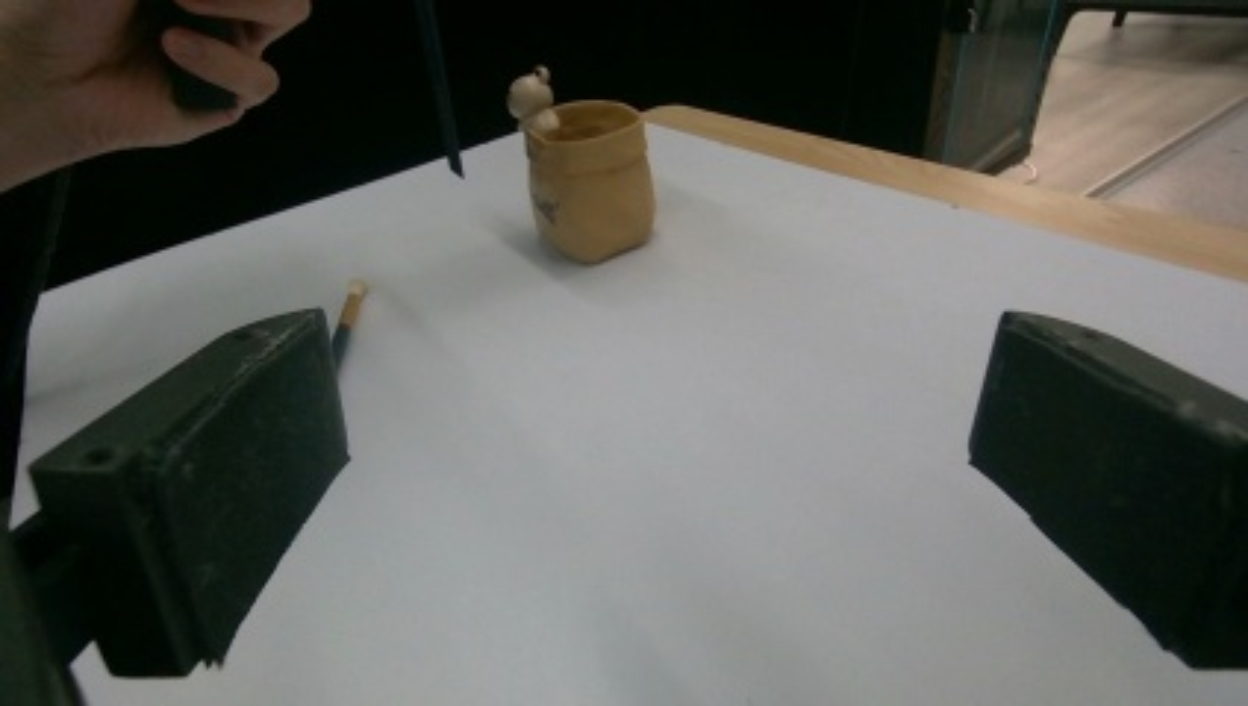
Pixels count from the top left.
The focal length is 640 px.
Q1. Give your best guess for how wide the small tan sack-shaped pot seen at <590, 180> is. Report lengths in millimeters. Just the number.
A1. 71

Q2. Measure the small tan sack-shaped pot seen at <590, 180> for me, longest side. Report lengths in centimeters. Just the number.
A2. 10.5

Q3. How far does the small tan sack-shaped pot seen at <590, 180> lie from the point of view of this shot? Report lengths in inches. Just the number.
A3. 14.2

